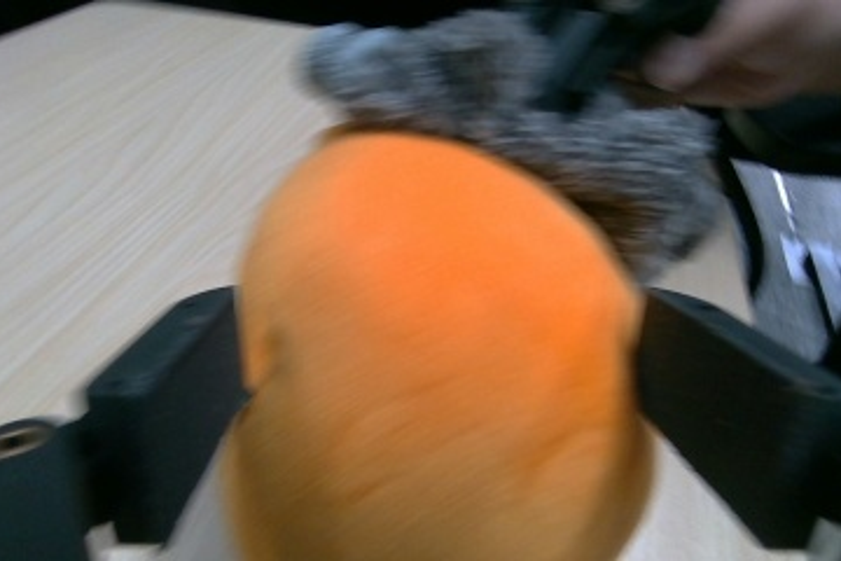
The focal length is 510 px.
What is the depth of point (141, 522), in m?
0.066
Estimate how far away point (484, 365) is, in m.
0.089
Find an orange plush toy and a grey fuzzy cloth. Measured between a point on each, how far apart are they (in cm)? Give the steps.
Orange plush toy: pixel (438, 438), depth ≈ 8.4 cm
Grey fuzzy cloth: pixel (442, 78), depth ≈ 13.6 cm
Difference across the image ≈ 8.1 cm
Depth difference = 13.6 - 8.4 = 5.2 cm
Straight-line distance = sqrt(difference across the image^2 + depth difference^2) = sqrt(8.1^2 + 5.2^2) = 9.6 cm
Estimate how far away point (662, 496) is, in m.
0.173
